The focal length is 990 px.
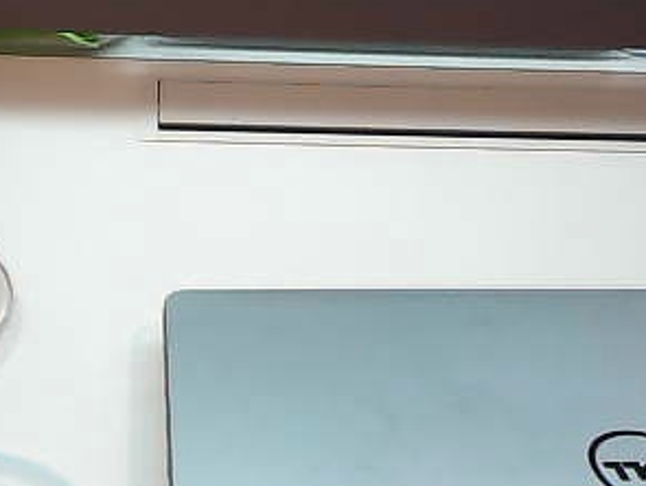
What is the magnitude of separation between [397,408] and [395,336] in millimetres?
45

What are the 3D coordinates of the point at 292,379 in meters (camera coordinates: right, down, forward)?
(-0.012, 0.050, 0.372)

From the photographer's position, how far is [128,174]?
551 mm

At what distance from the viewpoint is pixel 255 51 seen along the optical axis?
0.757 meters

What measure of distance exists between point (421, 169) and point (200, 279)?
187 millimetres

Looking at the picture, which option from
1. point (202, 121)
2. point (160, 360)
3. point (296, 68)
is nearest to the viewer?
point (160, 360)

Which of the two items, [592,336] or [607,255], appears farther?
[607,255]

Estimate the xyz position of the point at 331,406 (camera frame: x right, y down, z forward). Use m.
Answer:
(0.003, 0.058, 0.362)

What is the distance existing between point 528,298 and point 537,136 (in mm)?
245

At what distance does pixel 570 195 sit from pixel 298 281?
0.644 ft

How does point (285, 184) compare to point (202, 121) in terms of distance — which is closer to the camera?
point (285, 184)

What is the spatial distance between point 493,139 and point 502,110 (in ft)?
0.169

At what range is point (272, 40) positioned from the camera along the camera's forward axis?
0.729m

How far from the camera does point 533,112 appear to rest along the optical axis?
0.695 m

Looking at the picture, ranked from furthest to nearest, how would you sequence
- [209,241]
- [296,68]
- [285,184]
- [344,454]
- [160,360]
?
[296,68]
[285,184]
[209,241]
[160,360]
[344,454]

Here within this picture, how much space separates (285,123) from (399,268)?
180 millimetres

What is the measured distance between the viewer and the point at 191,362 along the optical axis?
0.374 metres

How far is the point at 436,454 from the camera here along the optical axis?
1.137ft

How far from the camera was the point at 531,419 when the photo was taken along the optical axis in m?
0.369

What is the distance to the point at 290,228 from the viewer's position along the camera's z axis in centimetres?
51.6

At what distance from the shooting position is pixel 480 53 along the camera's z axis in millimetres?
786

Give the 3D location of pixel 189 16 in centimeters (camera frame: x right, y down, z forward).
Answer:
(-9.6, -16.4, 70.4)

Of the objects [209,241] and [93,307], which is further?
[209,241]
